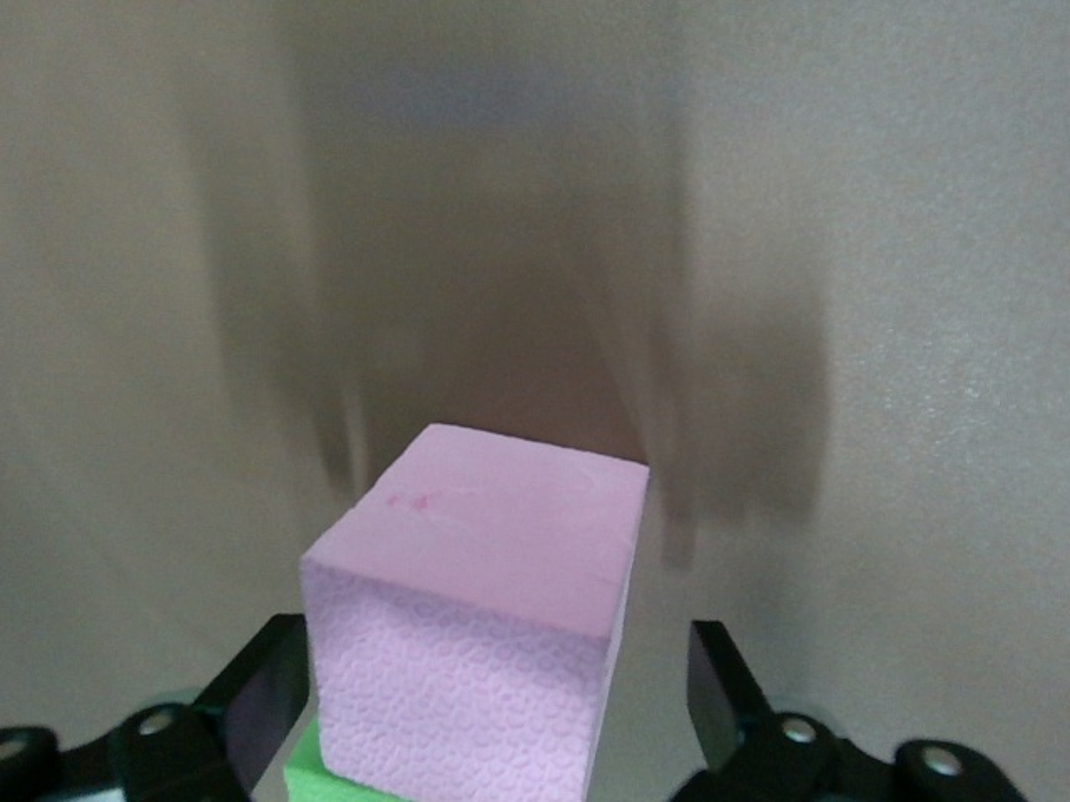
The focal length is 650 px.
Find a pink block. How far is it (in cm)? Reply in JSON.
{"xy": [465, 588], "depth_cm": 11.7}
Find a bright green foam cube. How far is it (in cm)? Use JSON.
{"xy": [318, 776], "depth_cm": 14.8}
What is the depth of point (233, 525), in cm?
21.4
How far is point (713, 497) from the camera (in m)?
0.16
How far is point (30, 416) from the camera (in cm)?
22.1
